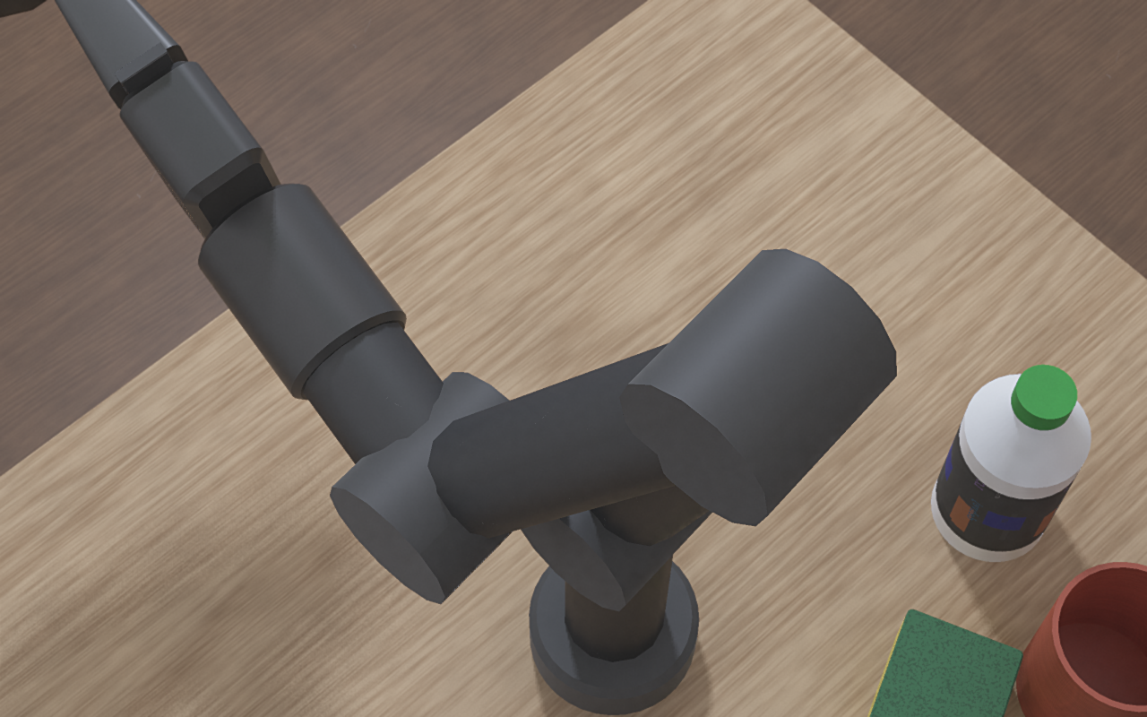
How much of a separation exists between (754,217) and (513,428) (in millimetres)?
439

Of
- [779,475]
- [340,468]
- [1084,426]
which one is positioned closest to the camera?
[779,475]

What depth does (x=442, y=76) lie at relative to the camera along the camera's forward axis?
2070 mm

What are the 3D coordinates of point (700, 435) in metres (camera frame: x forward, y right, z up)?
(0.652, 0.043, -0.026)

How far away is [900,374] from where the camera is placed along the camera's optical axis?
110.1 cm

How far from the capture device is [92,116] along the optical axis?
2.042 metres

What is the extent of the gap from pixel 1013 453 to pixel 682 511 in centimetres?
25.8

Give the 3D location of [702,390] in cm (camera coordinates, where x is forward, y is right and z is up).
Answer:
(64.4, 4.4, -1.1)

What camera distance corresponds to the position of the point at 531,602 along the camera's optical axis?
100.0 centimetres

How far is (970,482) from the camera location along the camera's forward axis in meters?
0.988

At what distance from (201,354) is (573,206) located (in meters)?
0.237

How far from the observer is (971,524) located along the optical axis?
3.337 ft

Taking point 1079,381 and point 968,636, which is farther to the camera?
point 1079,381

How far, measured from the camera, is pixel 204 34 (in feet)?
6.870

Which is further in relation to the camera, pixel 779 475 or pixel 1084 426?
pixel 1084 426

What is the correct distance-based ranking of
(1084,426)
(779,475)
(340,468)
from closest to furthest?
(779,475)
(1084,426)
(340,468)

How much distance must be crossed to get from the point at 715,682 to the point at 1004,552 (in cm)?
17.3

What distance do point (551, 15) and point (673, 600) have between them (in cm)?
122.3

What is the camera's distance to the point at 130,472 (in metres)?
1.068

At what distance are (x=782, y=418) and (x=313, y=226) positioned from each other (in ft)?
0.876

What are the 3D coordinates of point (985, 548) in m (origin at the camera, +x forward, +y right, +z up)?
(1.032, 0.222, -0.102)

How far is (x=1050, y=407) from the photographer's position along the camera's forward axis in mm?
932
